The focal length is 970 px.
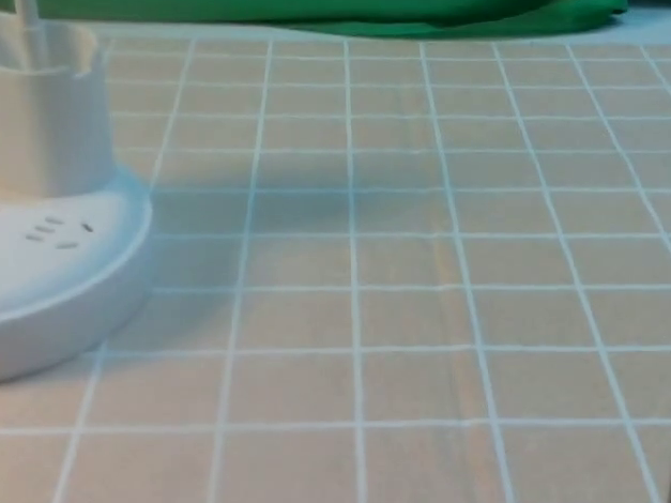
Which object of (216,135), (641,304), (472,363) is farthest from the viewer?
(216,135)

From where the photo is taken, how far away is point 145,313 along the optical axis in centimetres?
38.9

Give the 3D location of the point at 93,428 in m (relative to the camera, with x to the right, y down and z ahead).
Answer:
(-0.082, 0.060, 0.338)

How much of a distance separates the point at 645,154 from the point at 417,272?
166mm

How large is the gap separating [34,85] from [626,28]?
41.4 centimetres

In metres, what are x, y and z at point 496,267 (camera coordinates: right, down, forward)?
(0.069, 0.007, 0.416)

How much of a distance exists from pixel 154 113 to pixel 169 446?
0.24m

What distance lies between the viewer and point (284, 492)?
1.038 feet

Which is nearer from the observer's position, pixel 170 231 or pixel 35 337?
pixel 35 337

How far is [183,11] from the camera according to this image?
62.4 centimetres

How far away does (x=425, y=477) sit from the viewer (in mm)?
321

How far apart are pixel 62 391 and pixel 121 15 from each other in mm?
338

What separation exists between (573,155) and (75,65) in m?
0.25

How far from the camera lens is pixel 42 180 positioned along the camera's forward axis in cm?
39.5

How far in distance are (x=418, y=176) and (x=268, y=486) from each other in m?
0.20

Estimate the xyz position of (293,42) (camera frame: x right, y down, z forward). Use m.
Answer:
(-0.026, -0.132, 0.608)

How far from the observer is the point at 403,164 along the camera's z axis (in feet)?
1.60

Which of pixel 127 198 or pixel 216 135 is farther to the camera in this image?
pixel 216 135

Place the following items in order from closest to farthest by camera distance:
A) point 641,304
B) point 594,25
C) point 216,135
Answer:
1. point 641,304
2. point 216,135
3. point 594,25

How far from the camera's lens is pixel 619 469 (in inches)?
12.78

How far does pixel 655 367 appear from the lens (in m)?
0.36

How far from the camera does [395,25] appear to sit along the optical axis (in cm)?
62.5

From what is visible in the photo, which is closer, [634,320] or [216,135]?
[634,320]
